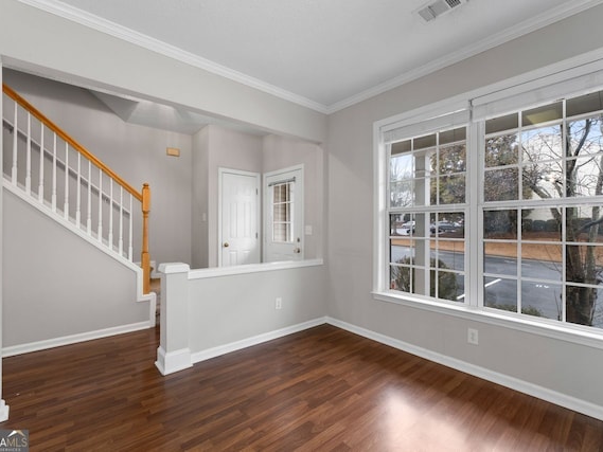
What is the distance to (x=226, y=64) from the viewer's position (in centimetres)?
272

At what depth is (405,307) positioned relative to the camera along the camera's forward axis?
9.71 feet

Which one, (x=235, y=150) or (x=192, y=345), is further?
(x=235, y=150)

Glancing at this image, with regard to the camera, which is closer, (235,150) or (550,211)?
(550,211)

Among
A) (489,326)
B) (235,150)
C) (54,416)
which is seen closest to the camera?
(54,416)

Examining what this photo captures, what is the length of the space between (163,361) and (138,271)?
139 centimetres

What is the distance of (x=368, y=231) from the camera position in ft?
10.9

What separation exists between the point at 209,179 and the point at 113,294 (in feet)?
7.38

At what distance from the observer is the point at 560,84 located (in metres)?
2.10

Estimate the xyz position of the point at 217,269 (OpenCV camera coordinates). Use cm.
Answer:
(-83, 43, 285)

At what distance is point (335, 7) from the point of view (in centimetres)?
203

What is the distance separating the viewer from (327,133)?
3802 mm

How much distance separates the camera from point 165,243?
5.44 meters

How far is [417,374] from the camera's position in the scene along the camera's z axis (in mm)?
2501

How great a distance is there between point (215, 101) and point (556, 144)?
113 inches

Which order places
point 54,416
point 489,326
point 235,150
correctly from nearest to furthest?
point 54,416 → point 489,326 → point 235,150

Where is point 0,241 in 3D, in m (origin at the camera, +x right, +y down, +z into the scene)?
(-1.91, 0.10, 1.82)

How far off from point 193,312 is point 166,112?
3514mm

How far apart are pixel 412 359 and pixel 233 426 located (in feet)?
5.82

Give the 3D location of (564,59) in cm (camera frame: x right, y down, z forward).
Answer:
(186, -118, 204)

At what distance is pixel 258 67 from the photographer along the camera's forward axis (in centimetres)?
277

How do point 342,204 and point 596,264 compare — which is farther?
point 342,204

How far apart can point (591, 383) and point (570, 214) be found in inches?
45.7
